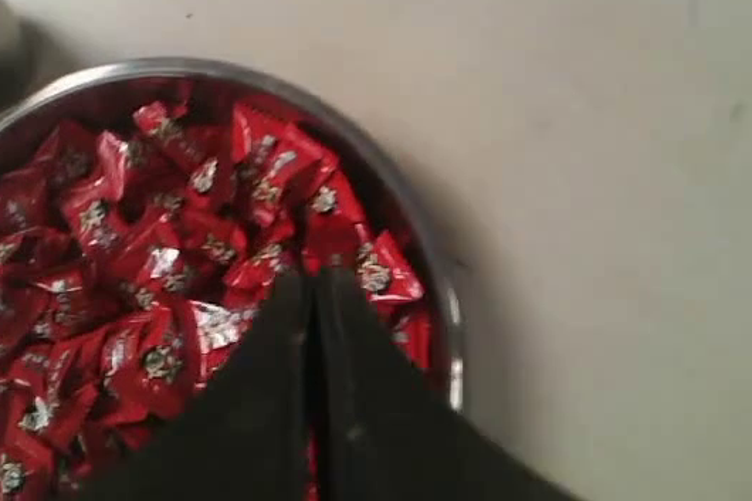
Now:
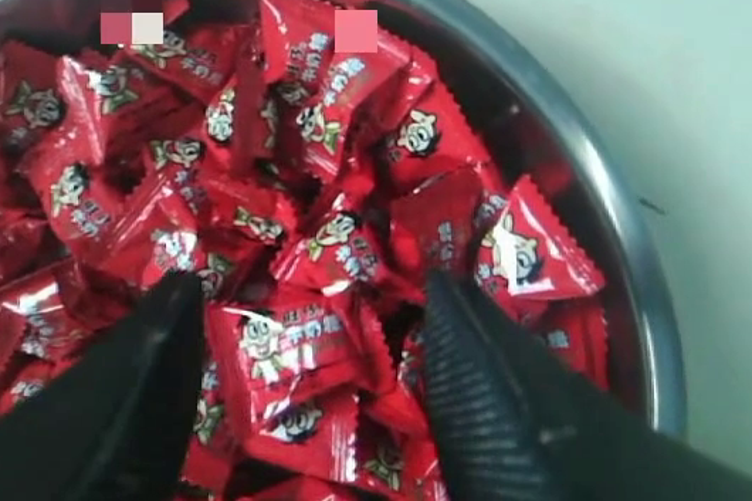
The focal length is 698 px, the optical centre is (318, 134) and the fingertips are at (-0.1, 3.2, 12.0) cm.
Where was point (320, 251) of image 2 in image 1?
[259, 262]
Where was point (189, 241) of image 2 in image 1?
[172, 255]
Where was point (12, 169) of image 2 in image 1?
[50, 201]
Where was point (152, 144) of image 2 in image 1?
[151, 193]
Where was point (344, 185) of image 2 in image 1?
[275, 229]
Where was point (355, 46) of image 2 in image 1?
[291, 145]
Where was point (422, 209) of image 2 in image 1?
[323, 245]
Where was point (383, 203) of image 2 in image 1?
[299, 240]
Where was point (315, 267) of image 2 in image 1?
[255, 270]
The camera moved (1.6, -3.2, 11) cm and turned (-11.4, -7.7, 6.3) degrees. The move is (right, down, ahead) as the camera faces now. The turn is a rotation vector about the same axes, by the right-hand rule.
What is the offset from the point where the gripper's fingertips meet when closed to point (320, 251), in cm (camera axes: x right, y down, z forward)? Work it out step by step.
Same point in image 1: (259, 262)
Lens distortion: small
With the camera's turn undone = (259, 262) rotated by (11.4, 7.7, -6.3) degrees = (360, 122)
Parallax in y = 122 - 251 = -129 px
Pixels from centre = 122 - 134 = -12 px
Depth = (focal length · move down - pixels from centre · move ahead) / parallax = (698 · (-3.2) - (-12) · 11) / (-129) = (-2233.6 - (-132)) / (-129) = -2101.6 / (-129) = 16.3 cm
Right of the camera = (x - centre x) · depth / focal length = (320 - 318) · 16.3 / 698 = 0.0 cm
Down from the camera = (y - centre y) · depth / focal length = (251 - 134) · 16.3 / 698 = 2.7 cm
From the fingertips = (right, down, depth) - fingertips = (0.0, 2.7, 16.3) - (-0.1, 3.2, 12.0) = (0.1, -0.5, 4.3) cm
Between the fingers? no
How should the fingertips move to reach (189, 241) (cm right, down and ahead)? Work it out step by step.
Same point in image 1: (172, 255)
Lens distortion: small
With the camera's turn undone = (172, 255) rotated by (11.4, 7.7, -6.3) degrees = (276, 124)
Parallax in y = 124 - 241 = -117 px
Pixels from centre = 124 - 134 = -10 px
Depth = (focal length · move down - pixels from centre · move ahead) / parallax = (698 · (-3.2) - (-10) · 11) / (-117) = (-2233.6 - (-110)) / (-117) = -2123.6 / (-117) = 18.2 cm
Right of the camera = (x - centre x) · depth / focal length = (189 - 318) · 18.2 / 698 = -3.4 cm
Down from the camera = (y - centre y) · depth / focal length = (241 - 134) · 18.2 / 698 = 2.8 cm
From the fingertips = (right, down, depth) - fingertips = (-3.4, 2.8, 18.2) - (-0.1, 3.2, 12.0) = (-3.3, -0.4, 6.2) cm
Between the fingers? no
